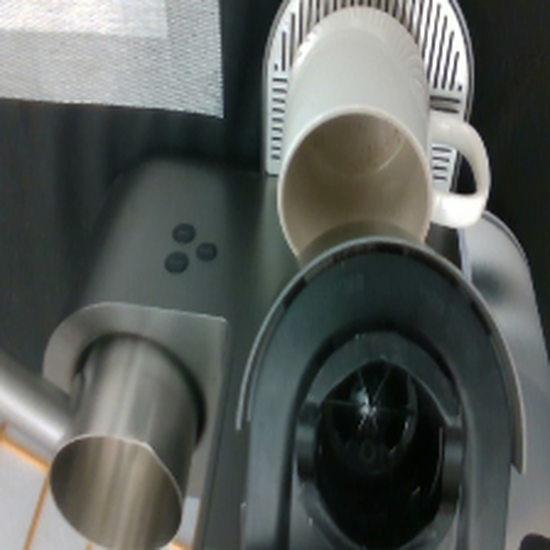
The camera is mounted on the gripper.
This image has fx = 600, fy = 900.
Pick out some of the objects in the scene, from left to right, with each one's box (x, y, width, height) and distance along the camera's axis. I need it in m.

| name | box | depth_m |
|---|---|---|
| white woven placemat | [0, 0, 223, 118] | 0.473 |
| white mug | [277, 7, 214, 248] | 0.444 |

